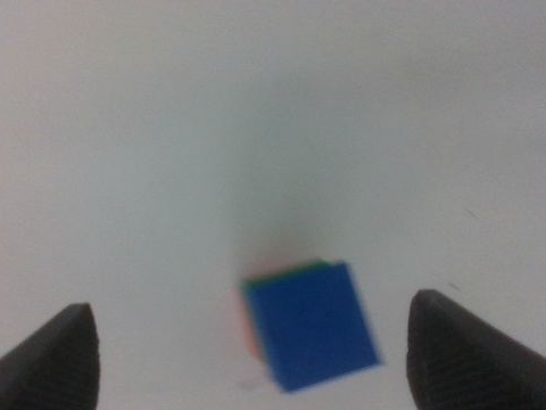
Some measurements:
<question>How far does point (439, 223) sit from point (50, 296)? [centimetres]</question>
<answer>approx. 30.2 centimetres</answer>
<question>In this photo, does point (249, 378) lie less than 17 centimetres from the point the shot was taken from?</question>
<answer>nope</answer>
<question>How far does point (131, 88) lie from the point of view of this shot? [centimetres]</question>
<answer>approx. 40.6 centimetres</answer>
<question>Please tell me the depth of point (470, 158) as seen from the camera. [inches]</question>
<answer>approx. 16.9 inches</answer>
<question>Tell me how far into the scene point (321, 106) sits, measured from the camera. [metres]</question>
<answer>approx. 0.422 metres</answer>
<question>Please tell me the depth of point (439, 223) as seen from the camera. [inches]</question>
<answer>approx. 16.4 inches</answer>
